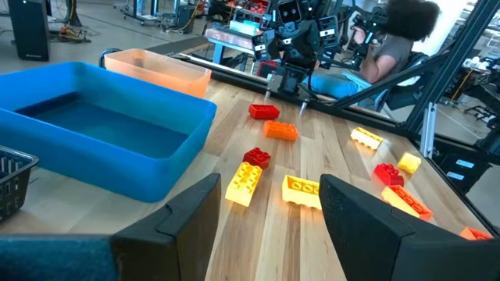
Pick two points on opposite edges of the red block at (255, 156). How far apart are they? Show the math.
Actual size ≈ 3.7 cm
Edge pixels: (246, 153), (269, 162)
Apparent size = √((269 - 246)² + (162 - 153)²) = 25 px
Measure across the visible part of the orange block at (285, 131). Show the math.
Actual size ≈ 7.0 cm
Edge pixels: (263, 128), (298, 133)
Apparent size = √((298 - 263)² + (133 - 128)²) = 35 px
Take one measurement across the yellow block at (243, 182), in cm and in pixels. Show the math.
Actual size ≈ 3.2 cm
Edge pixels: (232, 178), (255, 187)
Apparent size = √((255 - 232)² + (187 - 178)²) = 25 px
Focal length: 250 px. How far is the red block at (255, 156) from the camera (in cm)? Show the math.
Depth = focal length × actual size / apparent size = 250 × 3.7 / 25 = 37.0 cm
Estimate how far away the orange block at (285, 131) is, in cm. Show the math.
Depth = focal length × actual size / apparent size = 250 × 7.0 / 35 = 50.0 cm
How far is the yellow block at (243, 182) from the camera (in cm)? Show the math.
Depth = focal length × actual size / apparent size = 250 × 3.2 / 25 = 32.0 cm
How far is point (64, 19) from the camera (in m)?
3.03
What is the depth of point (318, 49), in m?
0.54
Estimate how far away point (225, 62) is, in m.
2.01
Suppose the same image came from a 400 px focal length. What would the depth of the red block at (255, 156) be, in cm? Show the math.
Depth = focal length × actual size / apparent size = 400 × 3.7 / 25 = 59.2 cm
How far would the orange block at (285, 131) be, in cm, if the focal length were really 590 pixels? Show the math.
Depth = focal length × actual size / apparent size = 590 × 7.0 / 35 = 118.0 cm
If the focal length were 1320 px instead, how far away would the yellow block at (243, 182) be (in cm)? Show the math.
Depth = focal length × actual size / apparent size = 1320 × 3.2 / 25 = 169.0 cm
